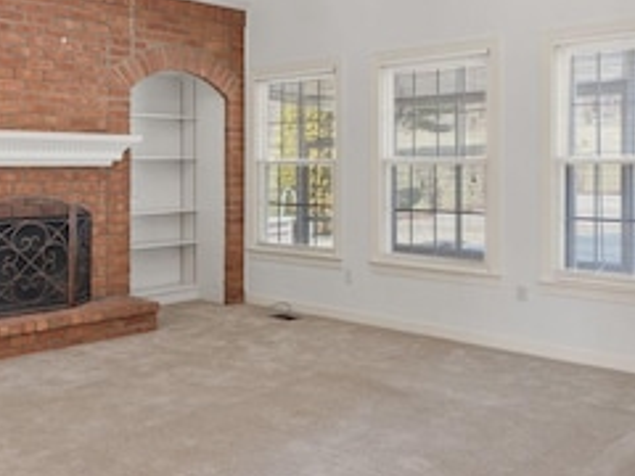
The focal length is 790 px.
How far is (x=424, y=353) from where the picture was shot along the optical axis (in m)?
5.37

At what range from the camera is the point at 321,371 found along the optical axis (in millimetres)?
4932

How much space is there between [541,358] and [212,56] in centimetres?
380

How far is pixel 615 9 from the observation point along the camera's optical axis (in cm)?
471

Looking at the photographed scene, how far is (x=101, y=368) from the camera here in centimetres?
504

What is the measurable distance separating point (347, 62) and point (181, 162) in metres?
2.06

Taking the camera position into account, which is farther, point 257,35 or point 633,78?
point 257,35

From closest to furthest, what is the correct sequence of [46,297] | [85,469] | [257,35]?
1. [85,469]
2. [46,297]
3. [257,35]

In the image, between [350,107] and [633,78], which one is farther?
[350,107]

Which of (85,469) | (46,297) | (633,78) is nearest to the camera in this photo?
(85,469)

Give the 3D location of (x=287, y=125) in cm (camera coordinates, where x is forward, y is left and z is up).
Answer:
(705, 26, 103)

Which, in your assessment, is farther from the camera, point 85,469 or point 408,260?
point 408,260

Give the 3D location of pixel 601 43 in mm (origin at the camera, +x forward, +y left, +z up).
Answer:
(4828, -1820, 1244)

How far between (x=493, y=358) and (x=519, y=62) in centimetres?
200

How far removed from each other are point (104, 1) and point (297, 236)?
8.34 ft

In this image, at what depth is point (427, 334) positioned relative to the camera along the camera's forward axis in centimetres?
592

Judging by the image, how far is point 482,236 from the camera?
567 cm

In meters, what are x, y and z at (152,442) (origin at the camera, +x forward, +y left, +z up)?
(3.72, 0.74, -0.92)

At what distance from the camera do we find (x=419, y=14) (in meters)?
5.78

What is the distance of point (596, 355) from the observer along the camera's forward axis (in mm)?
4988

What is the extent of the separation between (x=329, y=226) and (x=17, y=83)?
2.70 meters

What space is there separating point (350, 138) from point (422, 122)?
658mm

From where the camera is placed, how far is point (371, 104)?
616cm
